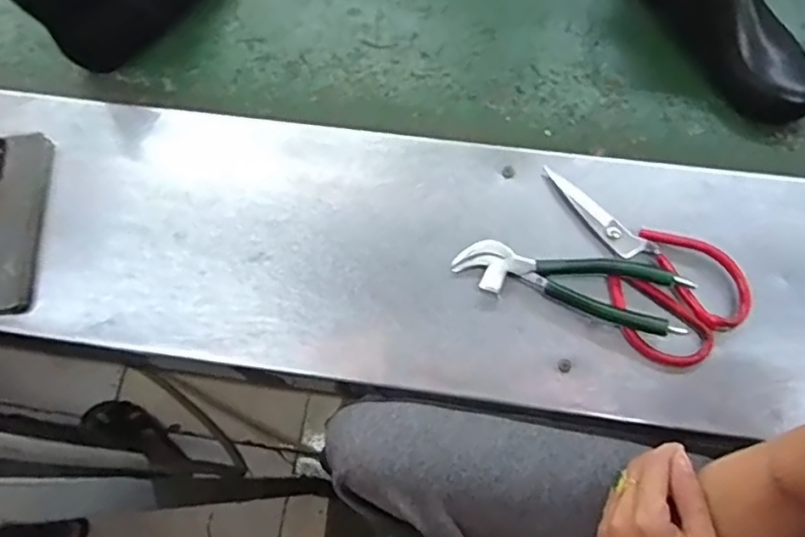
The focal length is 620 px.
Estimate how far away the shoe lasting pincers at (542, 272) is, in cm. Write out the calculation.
Edge pixels: (451, 270), (687, 330)
Real size ≈ 20.3 cm
Size in pixels = √((687 - 451)² + (330 - 270)²) = 244 px
Distance from the camera = focal length · real size / size in pixels = 620 · 20.3 / 244 = 51.6 cm
